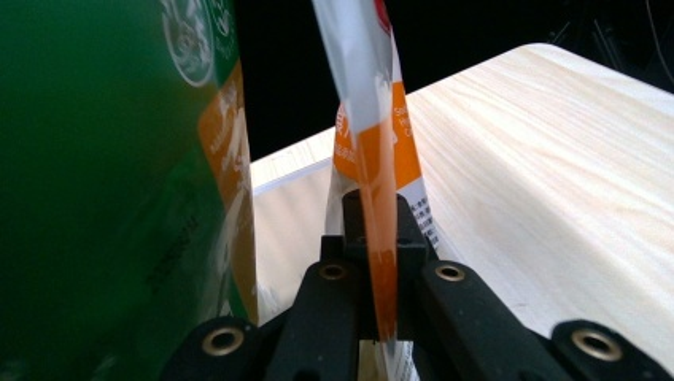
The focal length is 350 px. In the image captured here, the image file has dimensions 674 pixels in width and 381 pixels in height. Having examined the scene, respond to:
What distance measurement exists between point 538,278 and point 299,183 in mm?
195

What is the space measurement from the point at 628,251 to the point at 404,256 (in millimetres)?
199

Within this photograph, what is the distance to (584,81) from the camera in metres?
0.304

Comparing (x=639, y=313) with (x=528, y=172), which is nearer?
(x=639, y=313)

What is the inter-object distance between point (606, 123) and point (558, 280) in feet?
0.491

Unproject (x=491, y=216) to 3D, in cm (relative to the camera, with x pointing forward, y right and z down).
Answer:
(23.9, 10.8, 1.8)

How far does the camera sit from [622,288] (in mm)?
188

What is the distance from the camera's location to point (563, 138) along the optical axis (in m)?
0.268

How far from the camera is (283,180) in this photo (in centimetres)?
32.0

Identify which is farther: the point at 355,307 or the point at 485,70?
the point at 485,70

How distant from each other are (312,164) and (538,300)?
208 mm

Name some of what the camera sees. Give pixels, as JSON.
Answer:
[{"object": "bag", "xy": [374, 159]}]

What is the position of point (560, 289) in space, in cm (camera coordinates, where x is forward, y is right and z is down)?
(19.5, 12.7, 5.7)

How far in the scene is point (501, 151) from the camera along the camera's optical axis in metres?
0.276

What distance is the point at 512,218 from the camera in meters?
0.233

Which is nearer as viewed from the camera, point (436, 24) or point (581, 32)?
point (436, 24)

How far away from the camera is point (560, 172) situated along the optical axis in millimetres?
249

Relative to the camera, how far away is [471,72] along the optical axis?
1.172ft
